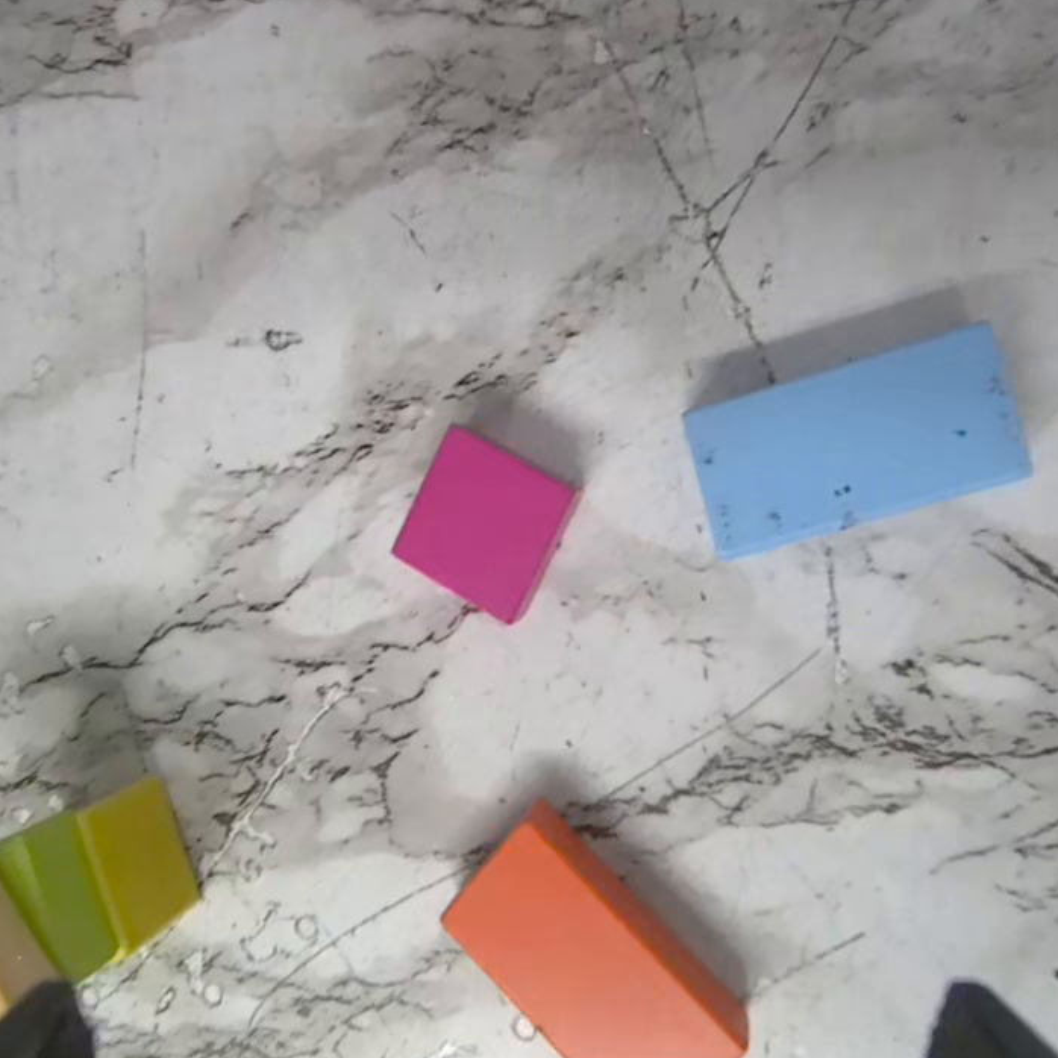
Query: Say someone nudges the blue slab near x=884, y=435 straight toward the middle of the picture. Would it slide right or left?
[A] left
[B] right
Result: [A] left
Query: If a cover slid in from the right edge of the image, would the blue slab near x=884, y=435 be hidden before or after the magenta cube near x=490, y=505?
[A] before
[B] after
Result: [A] before
